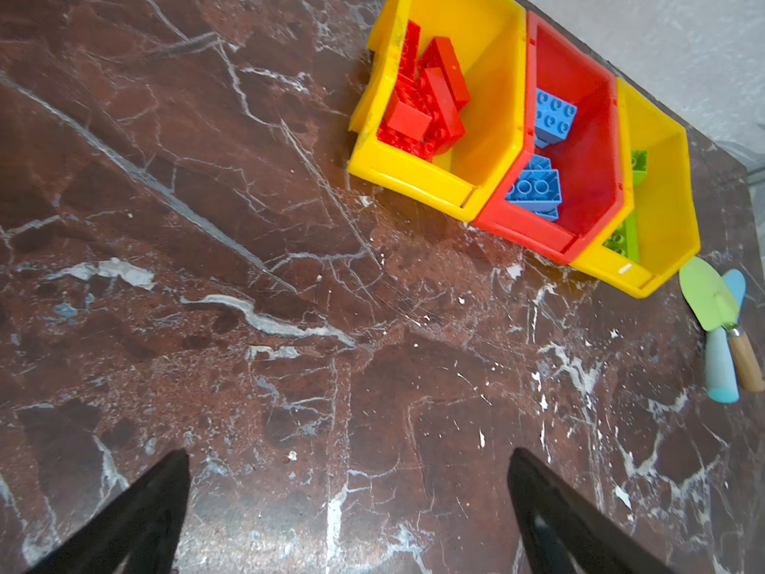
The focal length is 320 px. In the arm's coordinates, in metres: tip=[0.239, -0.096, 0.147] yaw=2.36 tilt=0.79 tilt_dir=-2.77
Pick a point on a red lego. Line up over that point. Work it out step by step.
Red lego: pixel (446, 128)
Where the gripper would land: (266, 413)
Offset right in the image ≈ 0.137 m
Offset up in the image ≈ 0.219 m
Image right, in the arm's axes = (cos(yaw), sin(yaw)) = (cos(2.36), sin(2.36)) = (-0.710, 0.704)
Image up, in the arm's axes = (-sin(yaw), cos(yaw)) = (-0.704, -0.710)
Move = offset right × image right + offset up × image up = 0.137 × (-0.710, 0.704) + 0.219 × (-0.704, -0.710) = (-0.251, -0.059) m
Goal = tip + move = (0.239, -0.096) + (-0.251, -0.059) = (-0.012, -0.155) m
Length of the move = √((-0.251)² + (-0.059)²) = 0.258 m
Lined up already (within 0.02 m)? 0.258 ≥ 0.02, so no
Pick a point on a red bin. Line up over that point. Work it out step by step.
Red bin: pixel (564, 72)
Where the gripper would land: (266, 413)
Offset right in the image ≈ 0.262 m
Offset up in the image ≈ 0.292 m
Image right, in the arm's axes = (cos(yaw), sin(yaw)) = (cos(2.36), sin(2.36)) = (-0.710, 0.704)
Image up, in the arm's axes = (-sin(yaw), cos(yaw)) = (-0.704, -0.710)
Move = offset right × image right + offset up × image up = 0.262 × (-0.710, 0.704) + 0.292 × (-0.704, -0.710) = (-0.392, -0.023) m
Goal = tip + move = (0.239, -0.096) + (-0.392, -0.023) = (-0.153, -0.119) m
Length of the move = √((-0.392)² + (-0.023)²) = 0.393 m
Lined up already (within 0.02 m)? 0.393 ≥ 0.02, so no
